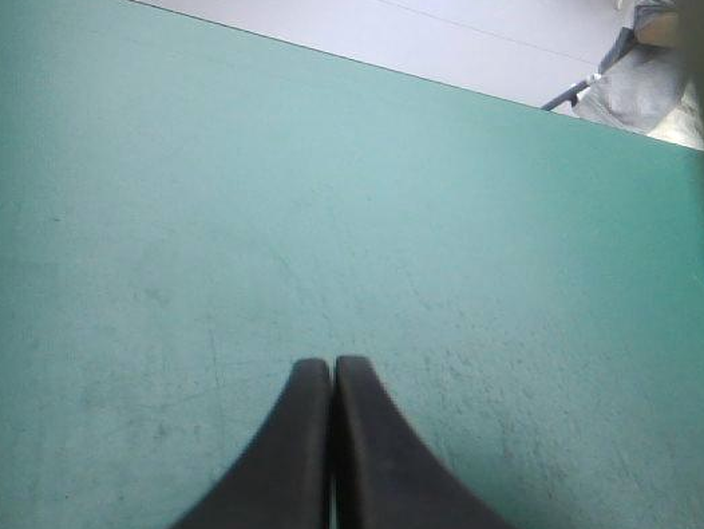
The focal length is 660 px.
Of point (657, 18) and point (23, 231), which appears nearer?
point (23, 231)

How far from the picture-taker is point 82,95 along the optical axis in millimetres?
464

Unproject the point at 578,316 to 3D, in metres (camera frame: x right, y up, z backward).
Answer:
(0.185, -0.042, -0.555)

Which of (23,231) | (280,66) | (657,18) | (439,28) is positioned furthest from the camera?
(439,28)

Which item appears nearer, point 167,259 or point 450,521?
point 450,521

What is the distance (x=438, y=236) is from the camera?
540mm

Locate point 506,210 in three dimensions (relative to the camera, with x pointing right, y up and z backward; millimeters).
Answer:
(139, 49, -601)

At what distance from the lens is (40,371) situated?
338 millimetres

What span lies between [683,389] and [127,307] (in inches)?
17.36

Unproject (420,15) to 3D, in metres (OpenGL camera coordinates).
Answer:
(0.236, 0.856, -2.250)

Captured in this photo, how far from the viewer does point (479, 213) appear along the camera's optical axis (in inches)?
22.96

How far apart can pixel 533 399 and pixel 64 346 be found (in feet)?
1.018

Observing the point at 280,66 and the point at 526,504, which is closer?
the point at 526,504

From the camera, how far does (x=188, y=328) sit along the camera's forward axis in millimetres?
389

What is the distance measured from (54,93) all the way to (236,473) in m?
0.446

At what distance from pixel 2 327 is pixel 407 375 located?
243 millimetres

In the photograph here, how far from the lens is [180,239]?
42.6 cm

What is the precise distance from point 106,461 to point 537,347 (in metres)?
0.320

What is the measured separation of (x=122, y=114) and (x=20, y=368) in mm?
210

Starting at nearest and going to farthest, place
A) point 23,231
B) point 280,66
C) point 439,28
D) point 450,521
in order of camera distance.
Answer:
point 450,521 < point 23,231 < point 280,66 < point 439,28

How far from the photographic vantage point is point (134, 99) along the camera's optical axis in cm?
48.5

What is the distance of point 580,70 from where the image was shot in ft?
8.258

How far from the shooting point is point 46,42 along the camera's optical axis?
482mm
